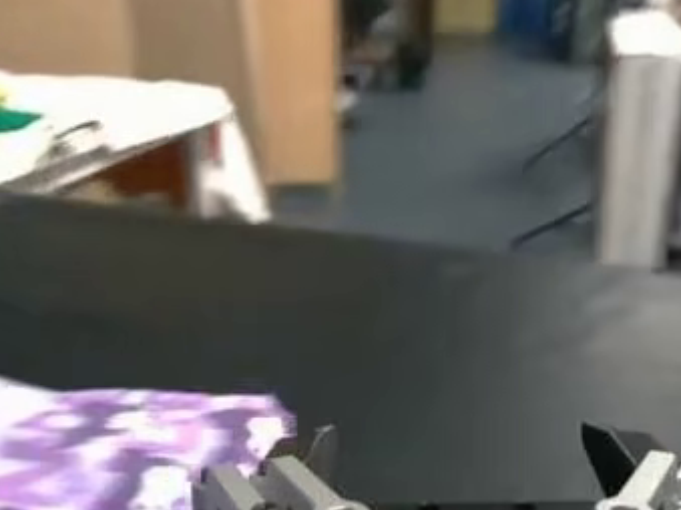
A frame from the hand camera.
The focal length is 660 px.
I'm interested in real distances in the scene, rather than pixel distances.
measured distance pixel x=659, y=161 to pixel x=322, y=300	0.867 m
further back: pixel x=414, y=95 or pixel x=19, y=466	pixel x=414, y=95
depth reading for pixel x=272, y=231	0.665 m
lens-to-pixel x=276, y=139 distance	2.898 m
